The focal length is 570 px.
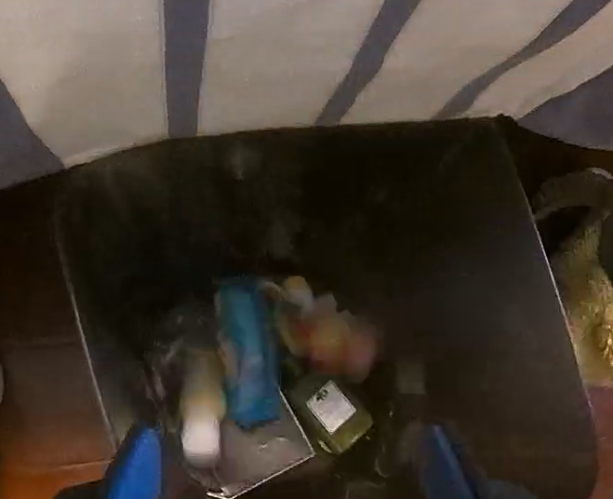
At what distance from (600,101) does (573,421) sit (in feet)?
0.45

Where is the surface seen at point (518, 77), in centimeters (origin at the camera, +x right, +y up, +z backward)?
(7.5, 6.2, -18.9)

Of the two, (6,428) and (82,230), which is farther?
(6,428)

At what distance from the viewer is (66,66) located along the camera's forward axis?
128 mm

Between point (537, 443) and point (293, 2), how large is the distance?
0.20m

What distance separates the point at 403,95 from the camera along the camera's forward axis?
194 millimetres

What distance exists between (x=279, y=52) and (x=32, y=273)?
0.32 metres

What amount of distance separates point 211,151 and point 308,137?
0.04m

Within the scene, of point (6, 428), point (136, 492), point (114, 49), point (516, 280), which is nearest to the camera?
point (136, 492)

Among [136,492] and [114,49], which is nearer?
[136,492]

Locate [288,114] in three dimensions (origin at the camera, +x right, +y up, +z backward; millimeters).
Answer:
(-6, 47, -195)

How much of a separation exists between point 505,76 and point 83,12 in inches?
5.60

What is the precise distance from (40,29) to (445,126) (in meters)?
0.17

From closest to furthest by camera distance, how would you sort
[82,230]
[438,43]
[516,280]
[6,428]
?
[438,43], [82,230], [516,280], [6,428]

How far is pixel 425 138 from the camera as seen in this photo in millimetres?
241

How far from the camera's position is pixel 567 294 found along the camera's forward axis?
0.36 metres

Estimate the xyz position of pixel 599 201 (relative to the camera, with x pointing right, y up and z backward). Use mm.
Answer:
(205, 36, -365)

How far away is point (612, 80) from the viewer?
192 millimetres

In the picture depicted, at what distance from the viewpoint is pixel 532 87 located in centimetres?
20.2

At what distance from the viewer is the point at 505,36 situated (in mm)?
156

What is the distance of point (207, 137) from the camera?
0.692 feet

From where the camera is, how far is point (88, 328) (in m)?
0.19

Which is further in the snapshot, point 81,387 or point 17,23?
point 81,387
